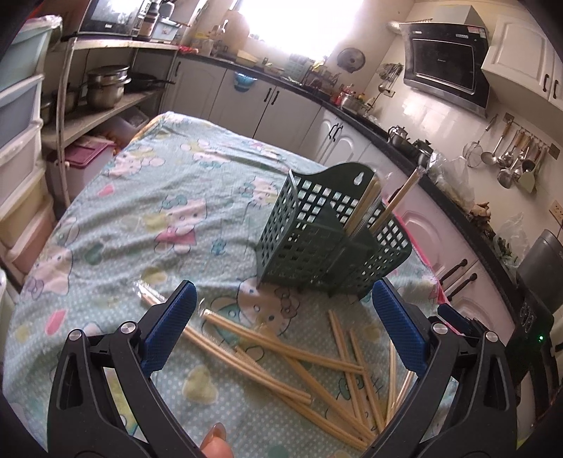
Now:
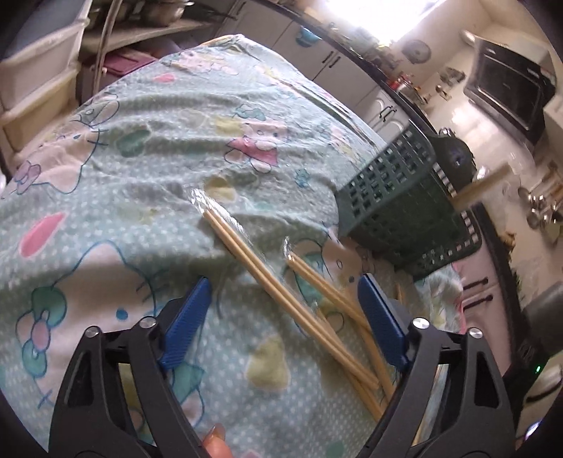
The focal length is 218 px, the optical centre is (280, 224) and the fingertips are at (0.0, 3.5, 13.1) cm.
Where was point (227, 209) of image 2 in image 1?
[159, 289]
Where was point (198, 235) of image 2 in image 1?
[140, 310]
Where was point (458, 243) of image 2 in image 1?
[381, 257]
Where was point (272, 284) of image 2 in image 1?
[192, 335]
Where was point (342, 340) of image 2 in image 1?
[263, 366]
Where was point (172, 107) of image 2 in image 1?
[114, 218]
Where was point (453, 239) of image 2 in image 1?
[371, 256]
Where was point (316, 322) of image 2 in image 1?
[233, 357]
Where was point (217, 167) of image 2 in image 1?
[150, 259]
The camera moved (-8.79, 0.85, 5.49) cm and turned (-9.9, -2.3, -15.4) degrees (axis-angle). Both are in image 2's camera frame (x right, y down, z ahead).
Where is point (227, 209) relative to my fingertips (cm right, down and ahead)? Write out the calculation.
Same point in image 1: (159, 289)
Lens distortion: too large to triangulate
Depth ≈ 14.6 cm
Right of the camera = (x - centre x) · depth / focal length = (227 - 280) · 14.6 / 218 = -3.5 cm
Down from the camera = (y - centre y) · depth / focal length = (209 - 224) · 14.6 / 218 = -1.0 cm
Offset = (right, down, depth) - fingertips = (-3.5, -1.0, 14.6) - (0.0, 3.5, 13.1) = (-3.5, -4.5, 1.5) cm
Between the fingers? no
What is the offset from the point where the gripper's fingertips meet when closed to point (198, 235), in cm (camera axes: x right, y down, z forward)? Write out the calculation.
Same point in image 1: (140, 310)
Lens distortion: too large to triangulate
Depth ≈ 11.4 cm
Right of the camera ≈ -4.5 cm
Down from the camera ≈ 0.6 cm
Offset = (right, down, depth) - fingertips = (-4.5, 0.6, 11.4) - (0.0, 3.5, 13.1) = (-4.5, -2.9, -1.7) cm
Between the fingers? no
